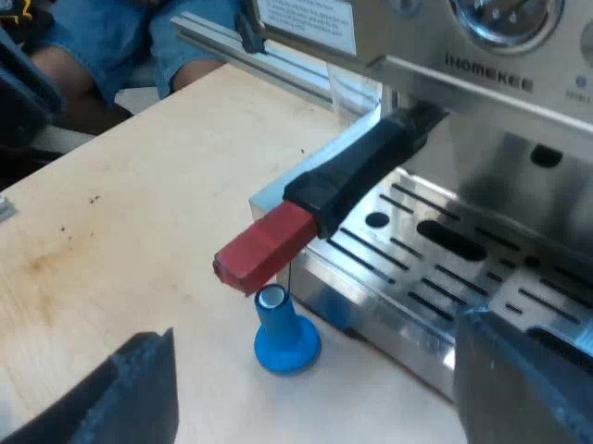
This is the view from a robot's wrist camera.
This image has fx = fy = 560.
(1) Guess how far the metal rail at (259, 55) is from the lens. Use cm.
Solution: Approximately 71.4 cm
(2) How long would a straight line from the espresso machine at (482, 55) to the pressure gauge at (505, 18) be? Use cm.
Solution: Approximately 1.8 cm
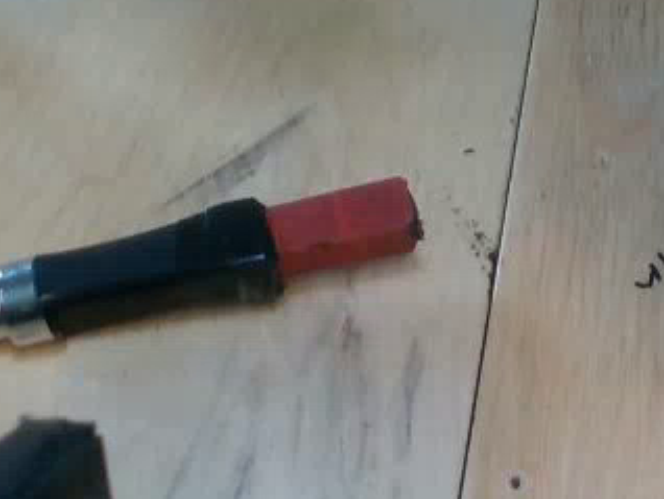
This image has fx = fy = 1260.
(3) Guess how far point (408, 78) is from the lens. Use cm.
Solution: Approximately 47.4 cm
(4) How long would a straight line from the holder at (15, 295) to point (262, 470) be? Use cm.
Solution: Approximately 9.2 cm
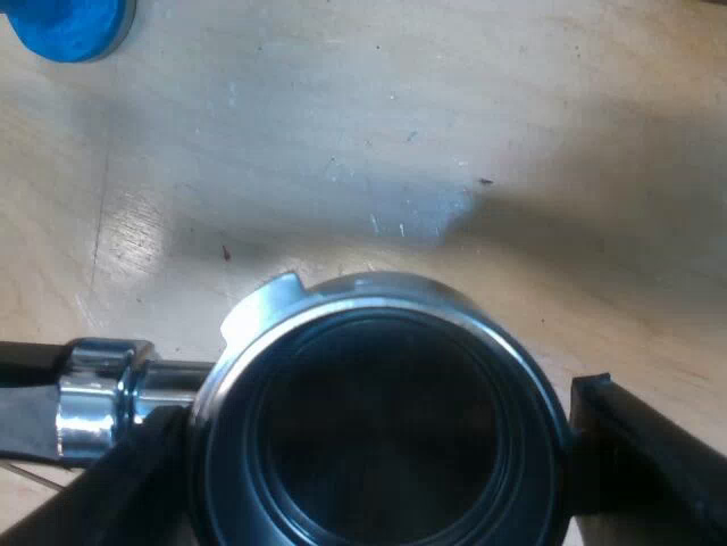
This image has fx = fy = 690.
(5) Guess how far the round steel holder at (374, 294) is from the lens. Use cm.
Solution: Approximately 10.5 cm
(6) How long would a straight line from the pale wooden bench at (341, 137) to the round steel holder at (374, 294) be? Use cm.
Solution: Approximately 15.4 cm
